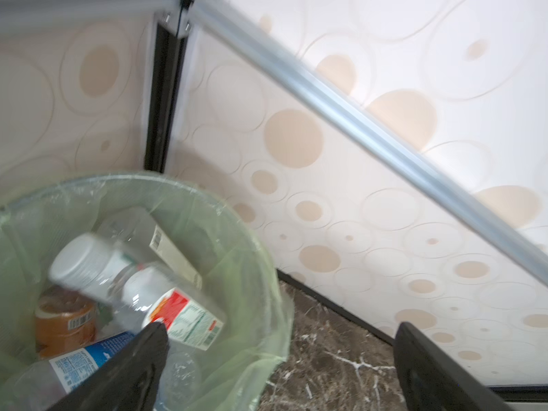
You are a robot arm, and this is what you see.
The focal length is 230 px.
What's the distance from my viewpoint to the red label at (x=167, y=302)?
approx. 9.6 inches
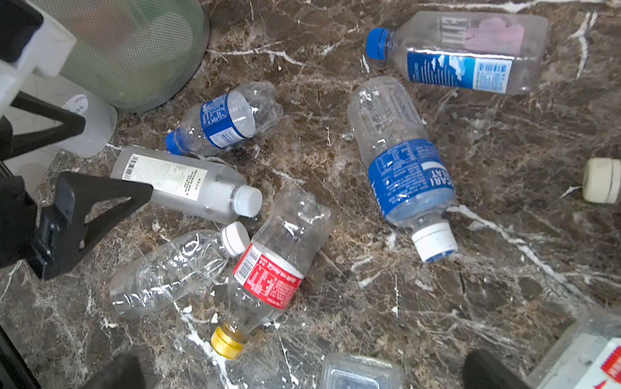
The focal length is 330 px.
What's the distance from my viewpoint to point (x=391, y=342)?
approx. 11.8 inches
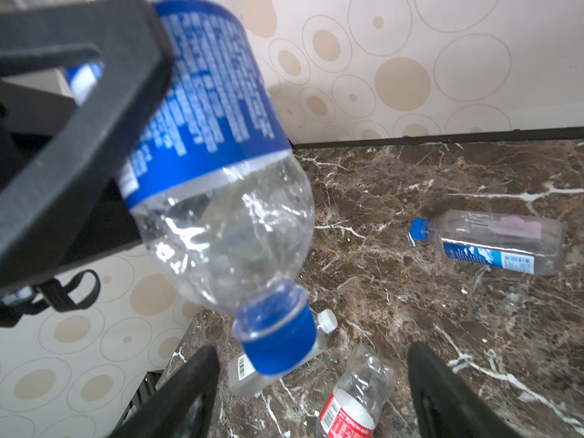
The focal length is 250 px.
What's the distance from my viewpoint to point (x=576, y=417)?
approx. 8.0 inches
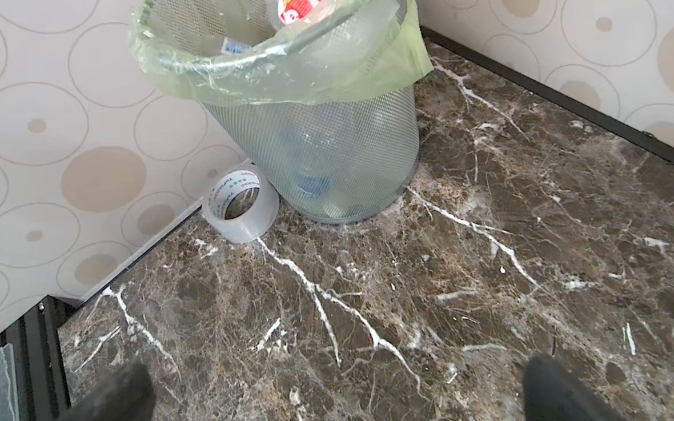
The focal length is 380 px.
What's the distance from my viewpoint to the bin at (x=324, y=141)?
approx. 14.5 inches
